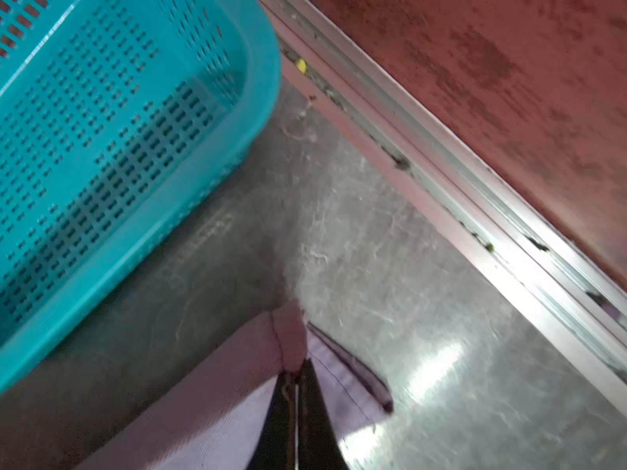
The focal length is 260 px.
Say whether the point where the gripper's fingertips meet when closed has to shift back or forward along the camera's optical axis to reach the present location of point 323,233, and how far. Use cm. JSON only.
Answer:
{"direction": "forward", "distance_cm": 11.1}

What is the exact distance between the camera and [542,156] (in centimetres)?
19.3

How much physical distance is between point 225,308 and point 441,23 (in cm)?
23.7

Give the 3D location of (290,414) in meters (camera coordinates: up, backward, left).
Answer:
(-0.044, -0.070, 0.006)

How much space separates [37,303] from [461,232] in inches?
14.31

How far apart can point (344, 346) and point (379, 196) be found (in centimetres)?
11.0

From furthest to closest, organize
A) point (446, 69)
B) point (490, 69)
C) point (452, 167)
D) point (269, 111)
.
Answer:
point (452, 167)
point (446, 69)
point (490, 69)
point (269, 111)

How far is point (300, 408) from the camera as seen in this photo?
0.235ft

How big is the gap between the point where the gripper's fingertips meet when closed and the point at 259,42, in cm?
11.8

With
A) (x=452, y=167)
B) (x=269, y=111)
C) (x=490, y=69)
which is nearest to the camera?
(x=269, y=111)

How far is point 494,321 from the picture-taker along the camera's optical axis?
7.94 inches

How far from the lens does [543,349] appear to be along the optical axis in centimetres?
20.0

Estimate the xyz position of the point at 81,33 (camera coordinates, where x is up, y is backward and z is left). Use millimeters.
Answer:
(162, -206, 198)

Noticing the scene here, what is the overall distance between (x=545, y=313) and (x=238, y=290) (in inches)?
8.78

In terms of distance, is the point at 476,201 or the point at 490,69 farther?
the point at 476,201

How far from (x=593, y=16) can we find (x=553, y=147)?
8.3 cm

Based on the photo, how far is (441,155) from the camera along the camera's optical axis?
230 mm

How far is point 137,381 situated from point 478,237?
307 millimetres

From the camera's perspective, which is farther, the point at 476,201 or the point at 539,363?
the point at 476,201

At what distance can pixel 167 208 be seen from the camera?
10.3cm

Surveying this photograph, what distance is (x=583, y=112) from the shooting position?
148 mm

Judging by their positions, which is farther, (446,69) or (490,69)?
(446,69)

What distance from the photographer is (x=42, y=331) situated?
4.24 inches

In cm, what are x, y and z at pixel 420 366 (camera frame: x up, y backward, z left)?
(-9.1, -20.5, -7.8)

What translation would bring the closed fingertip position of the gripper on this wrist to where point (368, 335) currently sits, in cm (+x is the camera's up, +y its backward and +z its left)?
(-2.3, -11.1, -5.0)

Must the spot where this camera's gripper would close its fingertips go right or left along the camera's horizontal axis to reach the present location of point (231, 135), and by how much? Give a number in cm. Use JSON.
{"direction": "left", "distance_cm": 2.3}

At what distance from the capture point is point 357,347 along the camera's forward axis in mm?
207
